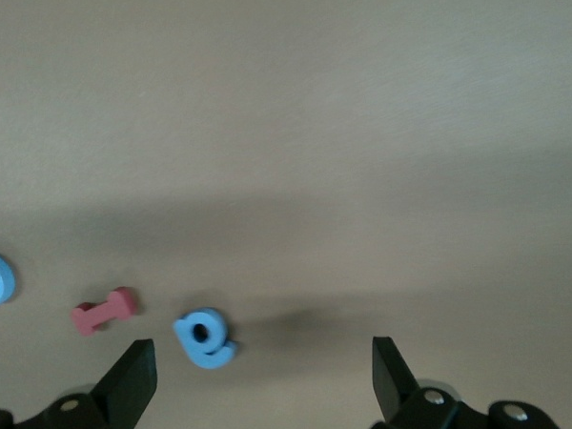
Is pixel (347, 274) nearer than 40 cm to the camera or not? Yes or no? yes
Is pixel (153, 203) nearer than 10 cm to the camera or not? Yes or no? no
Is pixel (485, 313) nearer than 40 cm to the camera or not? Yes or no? yes
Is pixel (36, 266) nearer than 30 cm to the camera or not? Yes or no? yes
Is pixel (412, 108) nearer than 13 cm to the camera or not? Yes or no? no
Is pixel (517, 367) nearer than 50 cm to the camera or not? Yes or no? yes
